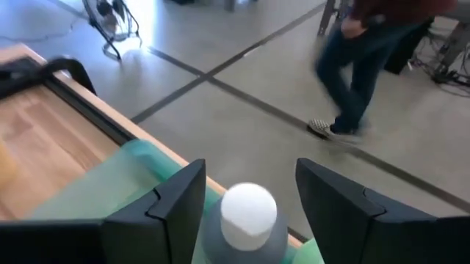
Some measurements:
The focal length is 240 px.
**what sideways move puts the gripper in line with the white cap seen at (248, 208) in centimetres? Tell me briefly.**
Around 0.3 centimetres left.

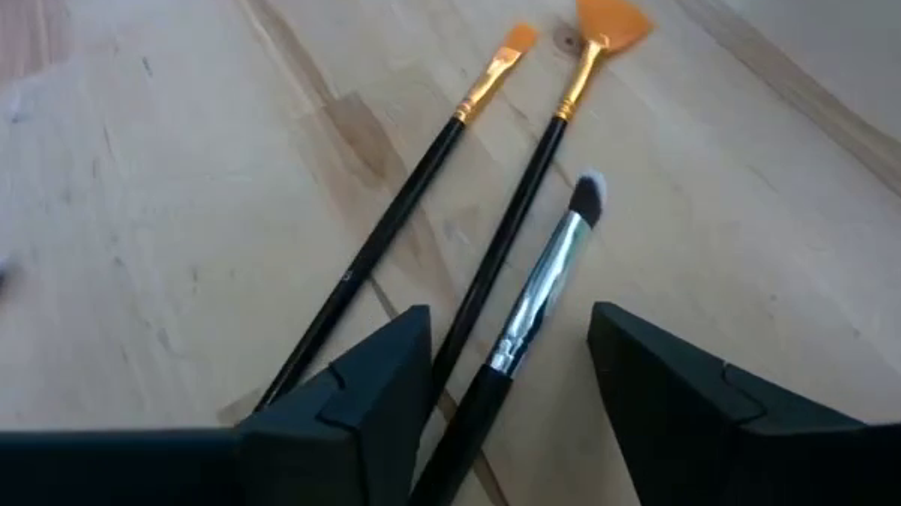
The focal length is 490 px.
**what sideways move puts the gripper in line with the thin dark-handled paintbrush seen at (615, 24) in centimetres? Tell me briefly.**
Around 3.1 centimetres right.

